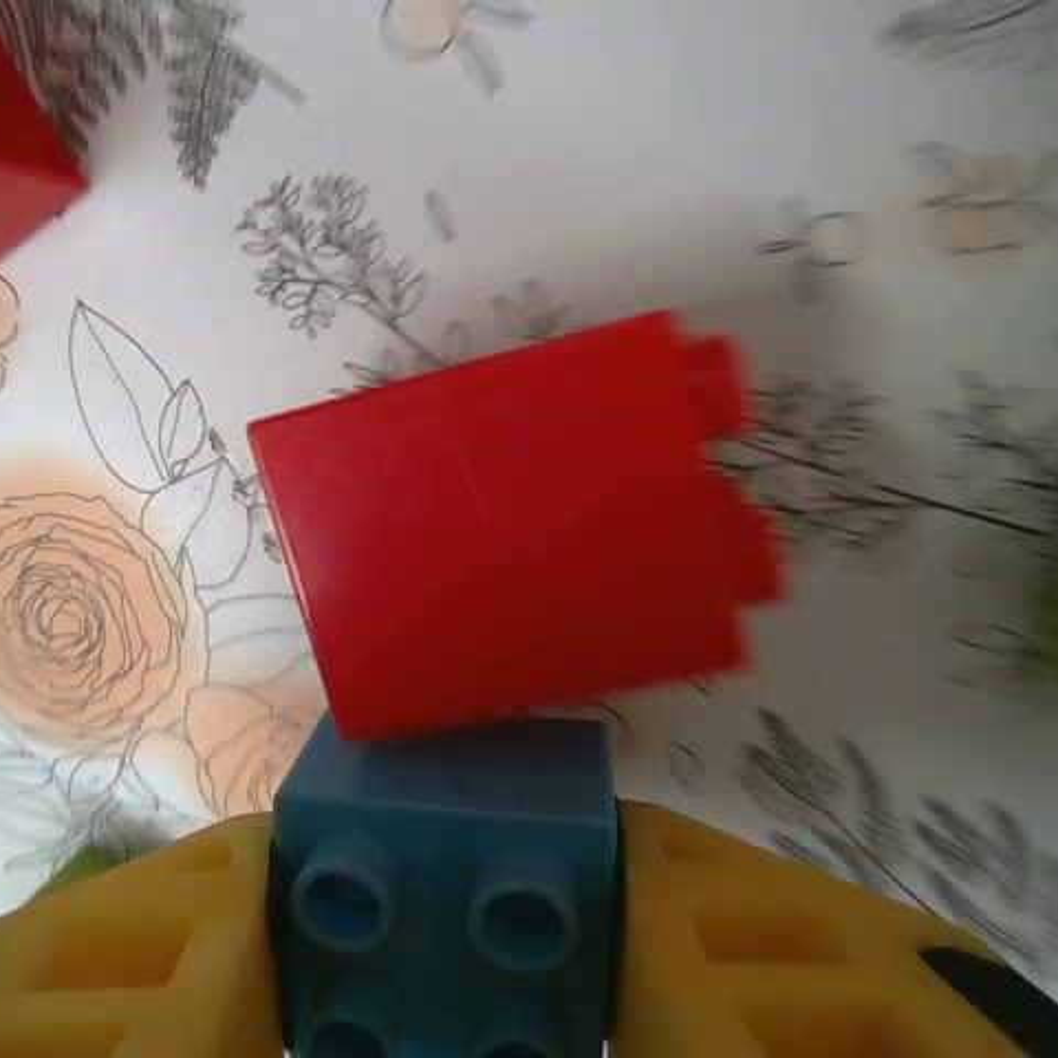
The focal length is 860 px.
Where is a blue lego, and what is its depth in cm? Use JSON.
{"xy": [446, 827], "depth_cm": 7.5}
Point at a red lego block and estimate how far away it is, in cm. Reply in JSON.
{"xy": [512, 519], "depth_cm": 7.4}
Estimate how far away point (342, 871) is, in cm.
7.4
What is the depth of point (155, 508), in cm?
11.5
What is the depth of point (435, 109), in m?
0.10
